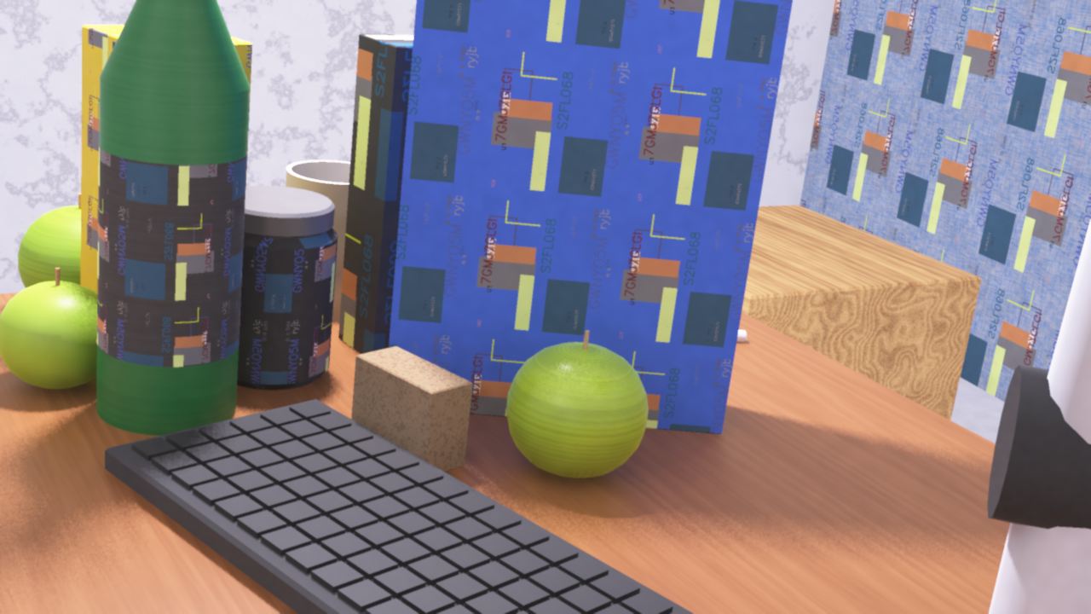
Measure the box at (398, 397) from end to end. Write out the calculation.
Real size ≈ 7.0 cm
Edges: (355, 377), (467, 431)
Size in the image = √((467 - 355)² + (431 - 377)²) = 124 px
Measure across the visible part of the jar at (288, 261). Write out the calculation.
Real size ≈ 12.2 cm
Edges: (283, 389), (292, 187)
Size in the image = √((292 - 283)² + (389 - 187)²) = 202 px
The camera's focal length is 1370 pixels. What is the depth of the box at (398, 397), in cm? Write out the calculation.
Distance from the camera = focal length × real size / size in the image = 1370 × 7.0 / 124 = 77.3 cm
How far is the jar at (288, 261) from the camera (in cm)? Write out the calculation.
Distance from the camera = focal length × real size / size in the image = 1370 × 12.2 / 202 = 82.7 cm
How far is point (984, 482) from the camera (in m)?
0.80
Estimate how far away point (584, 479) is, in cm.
74.6
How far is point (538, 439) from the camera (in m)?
0.72
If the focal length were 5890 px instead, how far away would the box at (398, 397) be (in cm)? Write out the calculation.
Distance from the camera = focal length × real size / size in the image = 5890 × 7.0 / 124 = 332.5 cm
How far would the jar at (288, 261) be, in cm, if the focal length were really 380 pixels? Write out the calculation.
Distance from the camera = focal length × real size / size in the image = 380 × 12.2 / 202 = 23.0 cm
